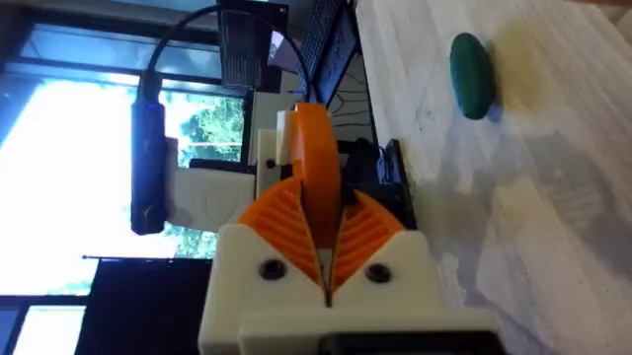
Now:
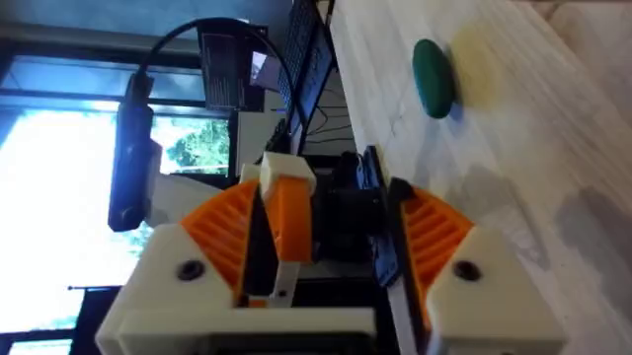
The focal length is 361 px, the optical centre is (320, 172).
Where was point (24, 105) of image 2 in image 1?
[42, 74]
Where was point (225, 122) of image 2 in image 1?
[240, 101]
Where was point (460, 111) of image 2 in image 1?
[499, 113]
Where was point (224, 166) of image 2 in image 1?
[237, 144]
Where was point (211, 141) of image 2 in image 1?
[225, 118]
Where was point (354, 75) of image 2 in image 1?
[379, 63]
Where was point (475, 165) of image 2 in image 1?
[512, 171]
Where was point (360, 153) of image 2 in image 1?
[382, 146]
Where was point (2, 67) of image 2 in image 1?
[22, 35]
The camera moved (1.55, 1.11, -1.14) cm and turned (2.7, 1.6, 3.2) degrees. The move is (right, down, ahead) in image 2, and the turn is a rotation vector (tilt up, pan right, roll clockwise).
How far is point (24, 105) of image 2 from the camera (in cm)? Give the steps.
Same point in image 1: (42, 74)
Lens distortion: small
Corrected for the turn = (42, 74) rotated by (-2.7, -1.6, -3.2) degrees = (24, 106)
Shift in y = 106 - 105 = 1 px, too small to triangulate
Depth by eye ~ 299.8 cm
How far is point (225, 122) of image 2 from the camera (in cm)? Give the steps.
Same point in image 1: (240, 101)
Lens distortion: small
Corrected for the turn = (240, 101) rotated by (-2.7, -1.6, -3.2) degrees = (227, 123)
Shift in x = 227 - 225 = 2 px, too small to triangulate
Depth by eye ~ 349.7 cm
